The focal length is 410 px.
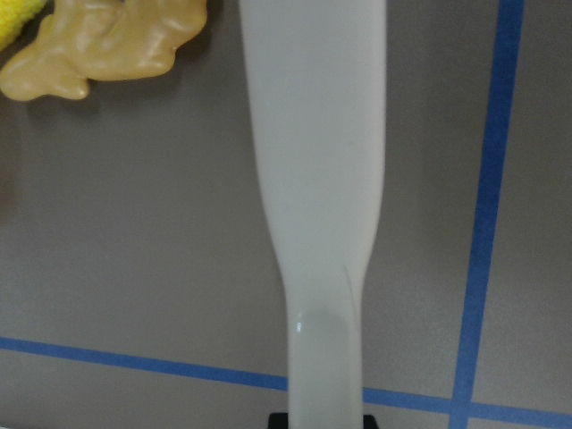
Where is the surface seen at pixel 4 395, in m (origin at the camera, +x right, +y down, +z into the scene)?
(-0.220, 0.141, 0.318)

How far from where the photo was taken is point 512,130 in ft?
0.623

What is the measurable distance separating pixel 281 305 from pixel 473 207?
11.7 cm

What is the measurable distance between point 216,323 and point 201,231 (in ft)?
0.195

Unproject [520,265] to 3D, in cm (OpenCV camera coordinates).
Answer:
(11.6, 2.6, 20.5)

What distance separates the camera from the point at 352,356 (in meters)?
0.135

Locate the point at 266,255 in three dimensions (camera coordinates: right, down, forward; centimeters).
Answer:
(-1.2, 2.4, 23.6)

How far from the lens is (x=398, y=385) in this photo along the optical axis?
239 millimetres

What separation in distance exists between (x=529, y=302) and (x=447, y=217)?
2.39 inches

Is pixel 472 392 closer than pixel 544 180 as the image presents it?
No

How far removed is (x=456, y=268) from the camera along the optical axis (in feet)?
0.698

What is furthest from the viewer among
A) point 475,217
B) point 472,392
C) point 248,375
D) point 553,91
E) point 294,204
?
point 248,375

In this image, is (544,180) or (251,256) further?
(251,256)

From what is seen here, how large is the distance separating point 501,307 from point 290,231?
0.467 ft

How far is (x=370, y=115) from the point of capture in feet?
0.429

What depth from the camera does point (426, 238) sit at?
212 mm

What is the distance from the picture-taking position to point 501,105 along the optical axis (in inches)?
7.41

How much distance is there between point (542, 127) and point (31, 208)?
29.2cm

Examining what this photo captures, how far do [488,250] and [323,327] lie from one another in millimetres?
116

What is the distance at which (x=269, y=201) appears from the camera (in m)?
0.136

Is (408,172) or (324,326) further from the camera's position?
(408,172)

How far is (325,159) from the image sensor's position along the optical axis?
127mm

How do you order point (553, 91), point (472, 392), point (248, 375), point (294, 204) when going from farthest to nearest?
point (248, 375)
point (472, 392)
point (553, 91)
point (294, 204)
